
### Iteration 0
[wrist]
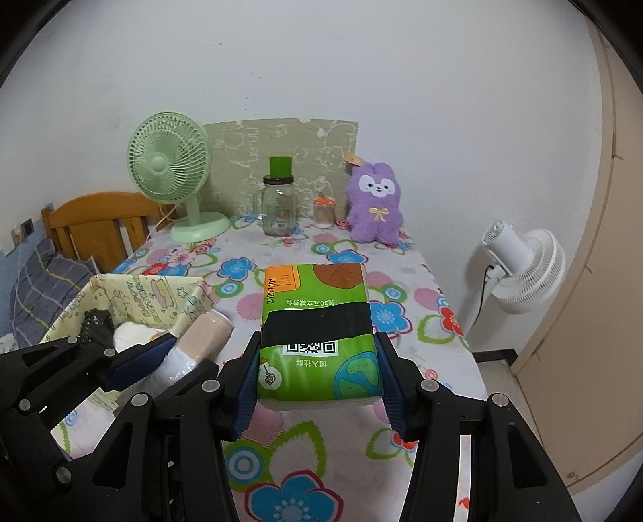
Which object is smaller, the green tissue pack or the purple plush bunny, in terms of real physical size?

the green tissue pack

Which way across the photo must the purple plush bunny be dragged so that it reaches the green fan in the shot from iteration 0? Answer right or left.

left


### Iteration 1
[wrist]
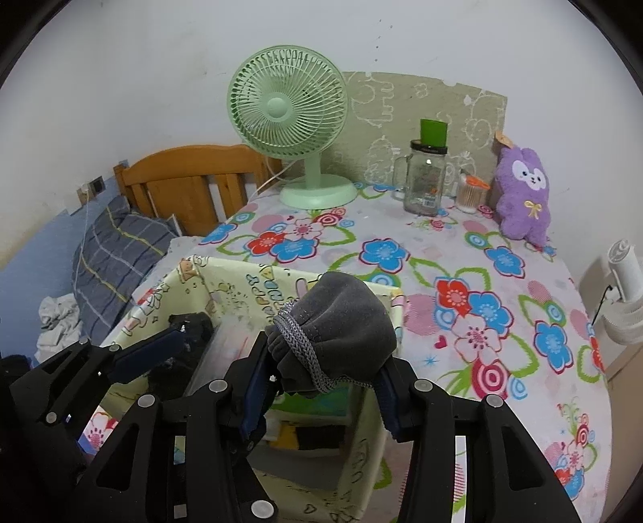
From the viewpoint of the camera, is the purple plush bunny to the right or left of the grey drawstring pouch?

right

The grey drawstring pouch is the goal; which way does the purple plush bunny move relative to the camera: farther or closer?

closer

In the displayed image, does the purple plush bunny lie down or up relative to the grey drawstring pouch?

up

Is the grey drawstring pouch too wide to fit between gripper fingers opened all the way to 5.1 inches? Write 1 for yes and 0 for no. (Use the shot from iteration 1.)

0

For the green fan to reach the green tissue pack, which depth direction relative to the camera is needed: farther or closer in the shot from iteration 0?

closer

